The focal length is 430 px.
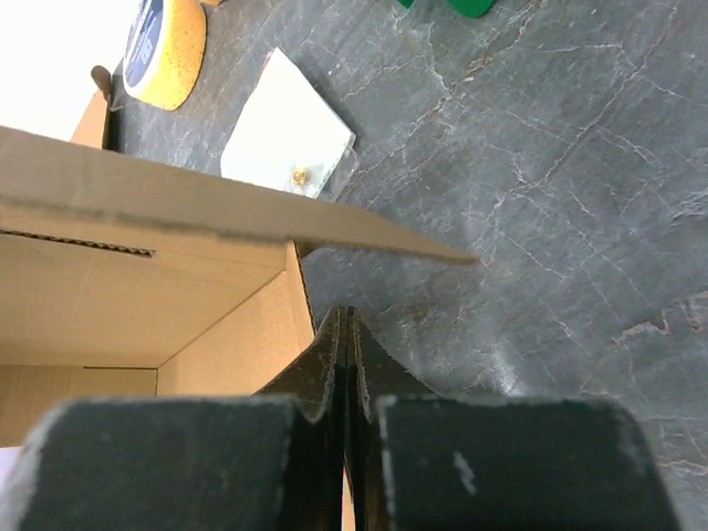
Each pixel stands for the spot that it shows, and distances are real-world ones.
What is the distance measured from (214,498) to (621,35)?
0.188m

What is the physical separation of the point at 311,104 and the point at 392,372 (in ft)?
0.678

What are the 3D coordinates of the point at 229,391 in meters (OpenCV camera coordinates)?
(-0.075, 0.076, 0.264)

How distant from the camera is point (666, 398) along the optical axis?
13.2 cm

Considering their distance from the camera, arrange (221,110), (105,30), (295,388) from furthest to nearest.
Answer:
(105,30) → (221,110) → (295,388)

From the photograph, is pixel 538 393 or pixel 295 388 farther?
pixel 538 393

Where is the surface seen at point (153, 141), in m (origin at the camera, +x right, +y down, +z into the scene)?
(-0.215, -0.135, 0.464)

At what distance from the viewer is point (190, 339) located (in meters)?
0.299

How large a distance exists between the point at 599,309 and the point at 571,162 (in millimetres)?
55

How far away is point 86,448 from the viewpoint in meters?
0.032

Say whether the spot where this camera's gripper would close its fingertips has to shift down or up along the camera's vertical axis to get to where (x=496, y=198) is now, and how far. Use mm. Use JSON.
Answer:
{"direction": "up", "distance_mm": 46}

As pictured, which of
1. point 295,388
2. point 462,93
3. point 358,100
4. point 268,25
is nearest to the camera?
point 295,388

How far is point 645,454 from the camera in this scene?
32 mm

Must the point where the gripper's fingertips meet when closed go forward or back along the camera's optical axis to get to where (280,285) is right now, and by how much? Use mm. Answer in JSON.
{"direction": "forward", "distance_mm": 65}

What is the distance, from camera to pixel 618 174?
147 mm

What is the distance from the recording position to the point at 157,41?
37.4 centimetres

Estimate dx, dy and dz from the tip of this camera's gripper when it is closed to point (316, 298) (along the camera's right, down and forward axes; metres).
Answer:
(-0.018, 0.000, 0.101)

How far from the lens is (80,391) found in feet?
1.117

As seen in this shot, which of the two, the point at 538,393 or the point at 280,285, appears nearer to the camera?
the point at 538,393

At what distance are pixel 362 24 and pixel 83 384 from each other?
0.335 metres

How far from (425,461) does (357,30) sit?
10.46 inches

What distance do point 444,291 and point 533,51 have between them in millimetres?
105

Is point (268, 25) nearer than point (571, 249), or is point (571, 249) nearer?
point (571, 249)

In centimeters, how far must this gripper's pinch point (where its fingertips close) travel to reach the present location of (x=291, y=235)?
3.4

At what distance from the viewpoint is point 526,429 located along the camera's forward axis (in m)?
0.032

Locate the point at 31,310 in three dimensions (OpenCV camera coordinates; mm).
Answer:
(-168, 23, 224)

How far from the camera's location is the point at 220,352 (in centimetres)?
27.1
